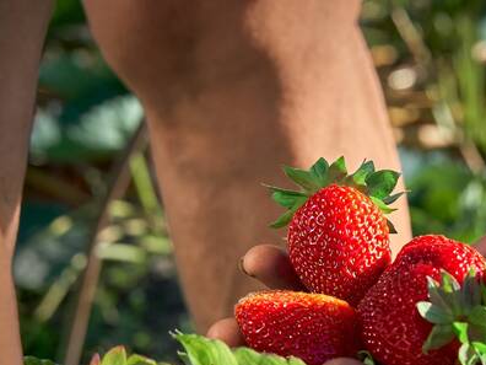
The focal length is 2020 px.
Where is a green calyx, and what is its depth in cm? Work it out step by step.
Position in the image: (336, 177)
Edge pixels: (270, 191), (397, 181)
Size in pixels = √((397 - 270)² + (191 - 181)²) = 127 px
Physical size ≈ 4.2 cm
Distance = focal length · physical size / size in pixels = 2020 · 4.2 / 127 = 66.8 cm
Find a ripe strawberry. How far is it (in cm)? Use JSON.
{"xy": [435, 317], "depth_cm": 59.1}
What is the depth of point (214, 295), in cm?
83.6
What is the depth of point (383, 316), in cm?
61.0
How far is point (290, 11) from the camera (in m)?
0.800
